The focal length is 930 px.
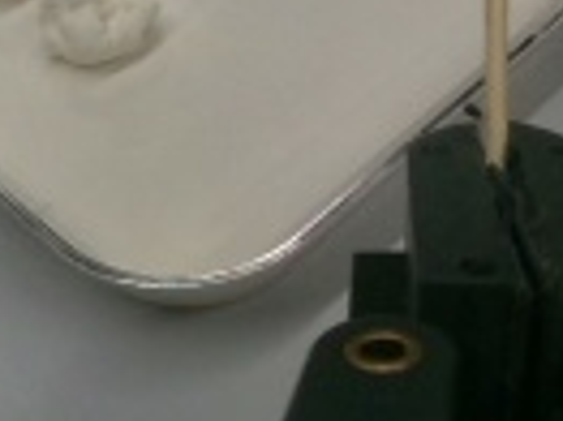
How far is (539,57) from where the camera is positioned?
8.51 inches

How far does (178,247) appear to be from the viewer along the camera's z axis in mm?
185

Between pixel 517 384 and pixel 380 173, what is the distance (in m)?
0.10

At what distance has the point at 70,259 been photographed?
0.16 m

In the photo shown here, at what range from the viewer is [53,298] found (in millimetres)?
181

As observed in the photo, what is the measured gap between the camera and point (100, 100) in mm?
209

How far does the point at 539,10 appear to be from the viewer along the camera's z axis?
8.88 inches

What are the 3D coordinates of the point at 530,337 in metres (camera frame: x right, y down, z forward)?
(0.021, 0.011, 0.076)

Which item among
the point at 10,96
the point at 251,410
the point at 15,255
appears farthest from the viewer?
the point at 10,96

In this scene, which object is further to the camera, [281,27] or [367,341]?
[281,27]

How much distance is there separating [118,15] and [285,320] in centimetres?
8.2

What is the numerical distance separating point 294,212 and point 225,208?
0.01 m

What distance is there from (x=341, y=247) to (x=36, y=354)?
0.06 m

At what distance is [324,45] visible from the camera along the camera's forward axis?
0.22 meters

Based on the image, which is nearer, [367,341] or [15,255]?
[367,341]

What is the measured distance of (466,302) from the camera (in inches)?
2.98

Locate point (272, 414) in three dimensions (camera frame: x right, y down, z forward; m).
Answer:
(-0.001, 0.035, 0.165)
